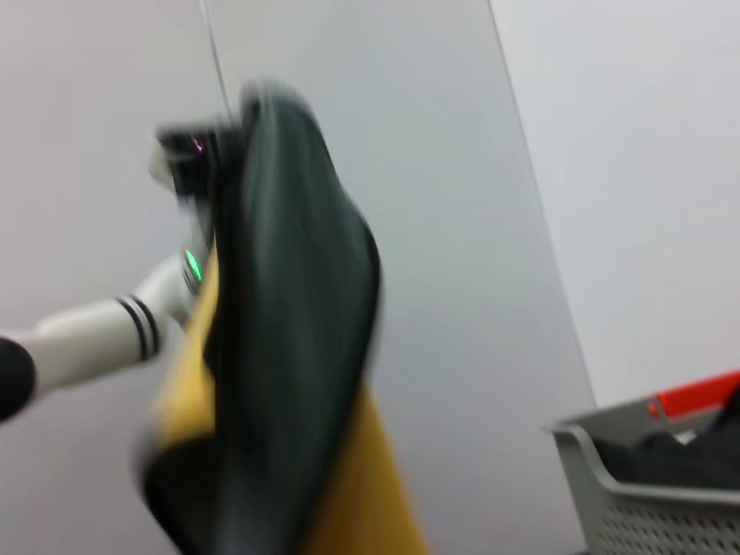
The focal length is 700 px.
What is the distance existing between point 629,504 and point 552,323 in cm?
49.9

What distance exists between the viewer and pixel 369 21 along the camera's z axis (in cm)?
91.0

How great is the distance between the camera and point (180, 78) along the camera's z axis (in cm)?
80.6

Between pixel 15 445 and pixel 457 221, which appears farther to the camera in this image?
pixel 457 221

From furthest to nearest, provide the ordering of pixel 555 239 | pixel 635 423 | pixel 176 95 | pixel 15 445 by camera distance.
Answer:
pixel 555 239
pixel 176 95
pixel 15 445
pixel 635 423

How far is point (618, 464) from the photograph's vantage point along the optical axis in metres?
0.445

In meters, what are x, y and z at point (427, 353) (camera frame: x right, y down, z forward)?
(0.059, 0.089, 0.842)

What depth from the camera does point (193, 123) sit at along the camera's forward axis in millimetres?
800

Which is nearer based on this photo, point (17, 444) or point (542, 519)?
point (17, 444)

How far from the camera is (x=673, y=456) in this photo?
422mm

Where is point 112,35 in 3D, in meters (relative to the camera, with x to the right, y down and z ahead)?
(-0.296, -0.273, 0.790)

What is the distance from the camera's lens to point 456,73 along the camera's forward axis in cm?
94.1

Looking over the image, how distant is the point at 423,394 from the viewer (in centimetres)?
83.0

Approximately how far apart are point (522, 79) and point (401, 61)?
7.00 inches

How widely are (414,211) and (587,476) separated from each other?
1.574 ft

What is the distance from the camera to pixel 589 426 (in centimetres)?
53.3

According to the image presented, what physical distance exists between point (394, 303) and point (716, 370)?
1.151ft

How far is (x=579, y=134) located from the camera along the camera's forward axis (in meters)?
0.878

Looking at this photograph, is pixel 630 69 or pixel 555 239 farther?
pixel 555 239

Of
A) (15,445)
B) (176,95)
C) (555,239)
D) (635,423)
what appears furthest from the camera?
(555,239)

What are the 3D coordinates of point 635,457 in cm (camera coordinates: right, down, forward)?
(16.0, 11.1, 44.0)

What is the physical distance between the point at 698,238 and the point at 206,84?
565mm

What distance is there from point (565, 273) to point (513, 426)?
21.9cm
